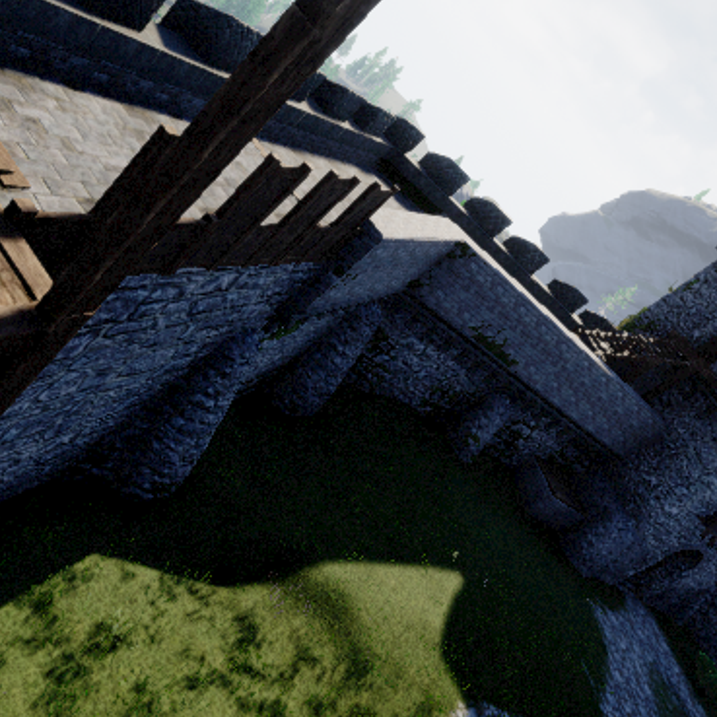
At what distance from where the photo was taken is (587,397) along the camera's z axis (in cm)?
2739

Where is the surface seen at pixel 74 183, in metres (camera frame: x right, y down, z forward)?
(-3.57, -2.21, 7.48)

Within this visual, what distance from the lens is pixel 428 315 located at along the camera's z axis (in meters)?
22.6

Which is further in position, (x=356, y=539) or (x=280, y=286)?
(x=356, y=539)

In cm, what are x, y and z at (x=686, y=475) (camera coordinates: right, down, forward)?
(1457, 504, 2907)

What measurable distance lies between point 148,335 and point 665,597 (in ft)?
113

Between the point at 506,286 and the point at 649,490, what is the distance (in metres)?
14.1

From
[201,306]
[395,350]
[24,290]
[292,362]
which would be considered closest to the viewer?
[24,290]

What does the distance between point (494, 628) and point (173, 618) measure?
1082 centimetres

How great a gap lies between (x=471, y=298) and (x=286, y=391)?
24.2ft

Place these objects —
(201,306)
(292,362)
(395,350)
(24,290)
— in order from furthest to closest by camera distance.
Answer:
(395,350) > (292,362) > (201,306) > (24,290)

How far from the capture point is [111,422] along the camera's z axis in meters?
13.5

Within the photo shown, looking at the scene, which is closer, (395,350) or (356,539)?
(356,539)

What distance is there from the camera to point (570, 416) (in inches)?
1104

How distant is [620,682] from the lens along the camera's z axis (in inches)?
992

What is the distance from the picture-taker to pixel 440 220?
19294 mm

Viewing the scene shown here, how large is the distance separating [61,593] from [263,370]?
9.34 metres

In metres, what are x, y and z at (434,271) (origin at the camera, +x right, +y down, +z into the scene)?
(2.54, -3.05, 21.11)

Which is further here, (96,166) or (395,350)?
(395,350)

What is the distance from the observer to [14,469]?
11.8 m

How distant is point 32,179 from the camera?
6881 millimetres

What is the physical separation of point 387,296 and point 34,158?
1474 centimetres

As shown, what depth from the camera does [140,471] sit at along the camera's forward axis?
14893 millimetres
